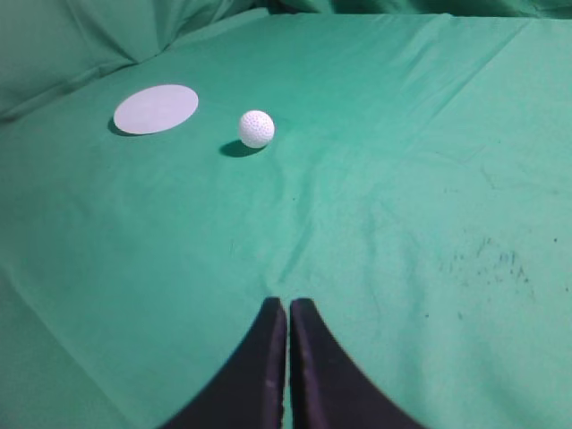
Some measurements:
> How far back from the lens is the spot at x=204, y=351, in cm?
Roughly 30.0cm.
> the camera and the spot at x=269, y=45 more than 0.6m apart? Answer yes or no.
Yes.
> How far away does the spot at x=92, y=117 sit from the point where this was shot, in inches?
Roughly 26.2in.
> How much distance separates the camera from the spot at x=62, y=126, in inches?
Roughly 26.1in.
